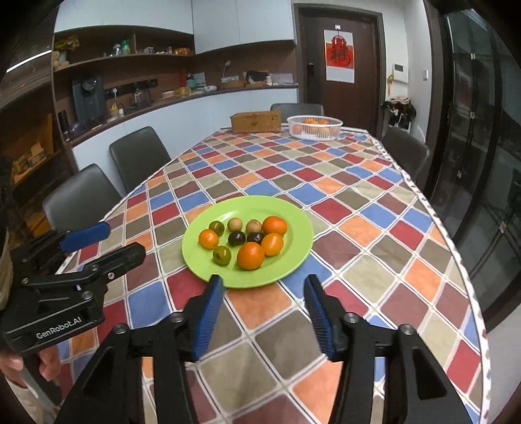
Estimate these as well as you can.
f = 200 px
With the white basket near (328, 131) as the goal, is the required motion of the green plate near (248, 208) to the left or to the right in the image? Right
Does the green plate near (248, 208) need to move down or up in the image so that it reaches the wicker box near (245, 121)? Up
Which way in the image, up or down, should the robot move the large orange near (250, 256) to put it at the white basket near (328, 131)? Up
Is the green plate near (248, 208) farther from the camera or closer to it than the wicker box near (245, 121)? Closer
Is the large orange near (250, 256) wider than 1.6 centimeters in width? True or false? True
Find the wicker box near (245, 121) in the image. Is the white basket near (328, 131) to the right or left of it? Right
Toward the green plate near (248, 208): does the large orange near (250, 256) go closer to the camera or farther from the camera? Farther
